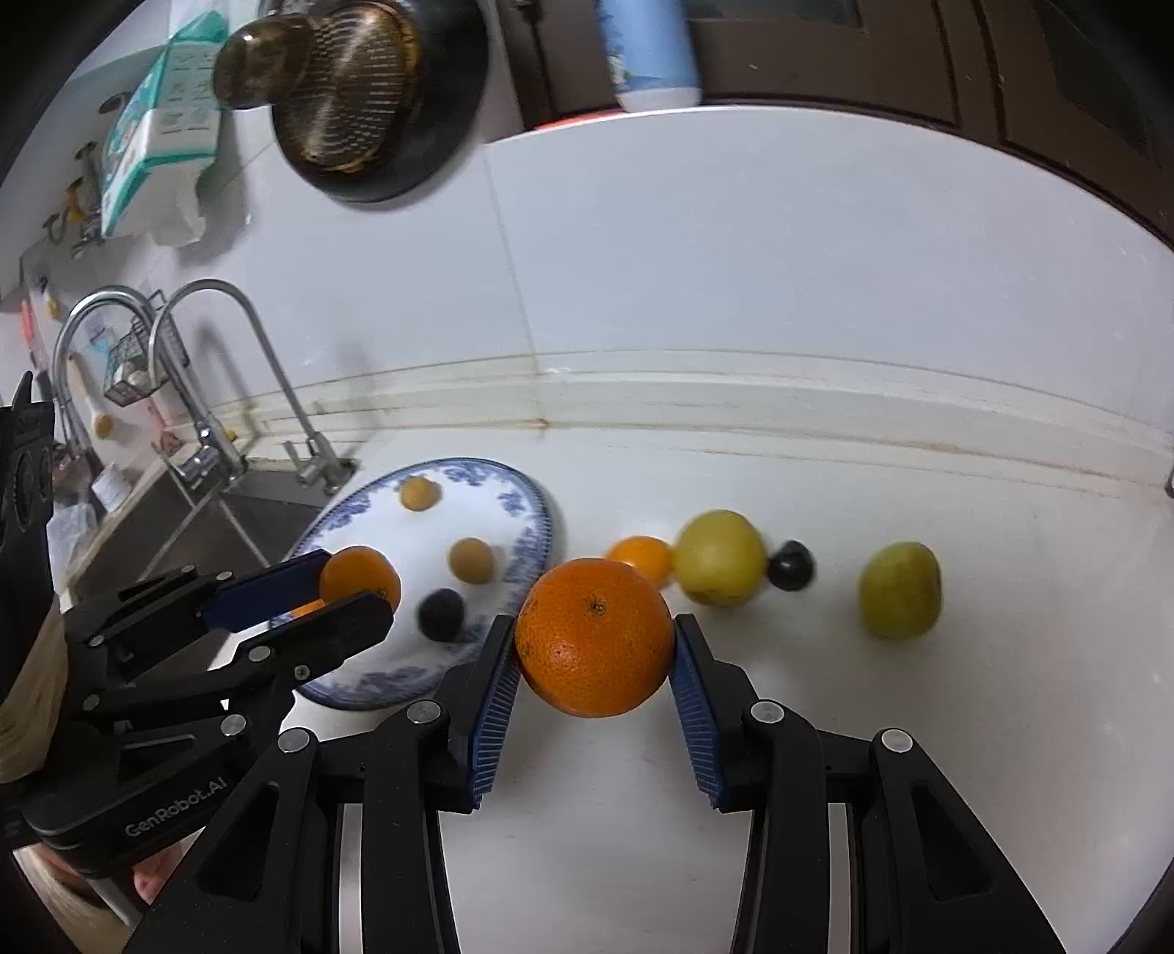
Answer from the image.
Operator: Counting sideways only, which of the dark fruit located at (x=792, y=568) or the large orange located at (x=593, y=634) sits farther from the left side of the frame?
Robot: The dark fruit
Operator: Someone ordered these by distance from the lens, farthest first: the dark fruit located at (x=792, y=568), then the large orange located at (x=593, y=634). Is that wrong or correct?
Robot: Correct
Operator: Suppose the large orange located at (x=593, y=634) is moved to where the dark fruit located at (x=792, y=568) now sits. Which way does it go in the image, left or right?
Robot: Right
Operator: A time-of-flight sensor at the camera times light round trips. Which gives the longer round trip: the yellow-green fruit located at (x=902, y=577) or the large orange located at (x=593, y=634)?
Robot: The yellow-green fruit
